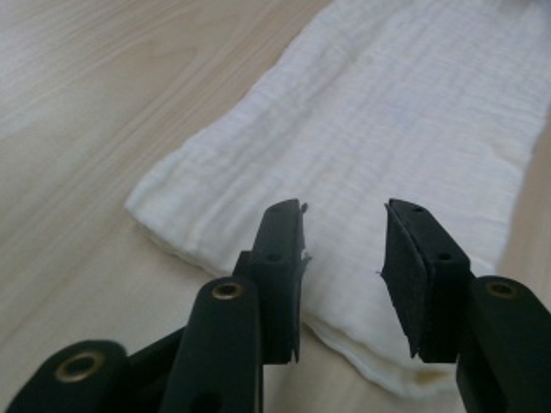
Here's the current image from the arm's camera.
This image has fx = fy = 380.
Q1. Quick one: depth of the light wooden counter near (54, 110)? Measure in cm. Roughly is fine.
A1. It's about 18cm away.

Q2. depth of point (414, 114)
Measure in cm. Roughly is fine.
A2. 20cm from the camera.

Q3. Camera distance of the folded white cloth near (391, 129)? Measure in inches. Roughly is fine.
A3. Somewhere near 8in.

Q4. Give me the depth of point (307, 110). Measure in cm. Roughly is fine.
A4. Roughly 19cm from the viewpoint.

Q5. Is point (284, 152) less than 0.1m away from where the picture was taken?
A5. No.

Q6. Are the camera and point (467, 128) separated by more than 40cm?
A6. No.

